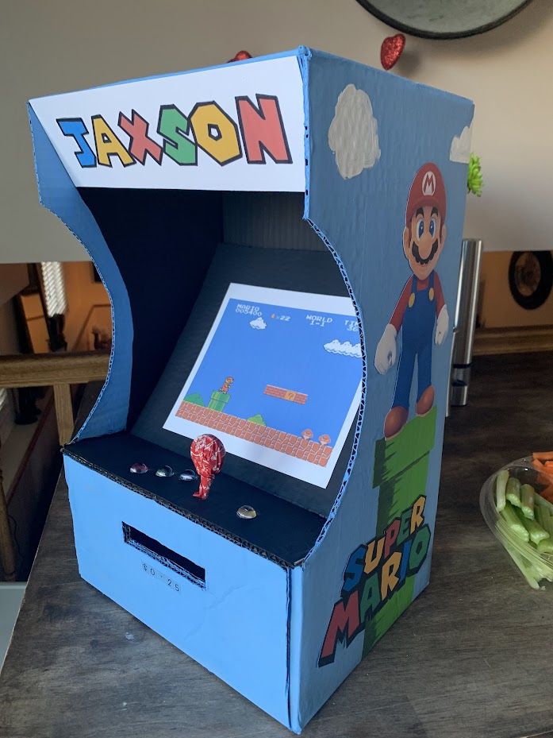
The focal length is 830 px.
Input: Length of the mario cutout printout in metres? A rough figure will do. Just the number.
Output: 0.22
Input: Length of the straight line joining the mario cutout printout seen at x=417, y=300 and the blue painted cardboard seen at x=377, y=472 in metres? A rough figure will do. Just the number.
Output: 0.14
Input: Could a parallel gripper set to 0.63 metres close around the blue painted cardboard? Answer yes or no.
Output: Yes.
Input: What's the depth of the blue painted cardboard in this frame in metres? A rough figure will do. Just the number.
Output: 0.64
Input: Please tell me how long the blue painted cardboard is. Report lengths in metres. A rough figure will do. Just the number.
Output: 0.48
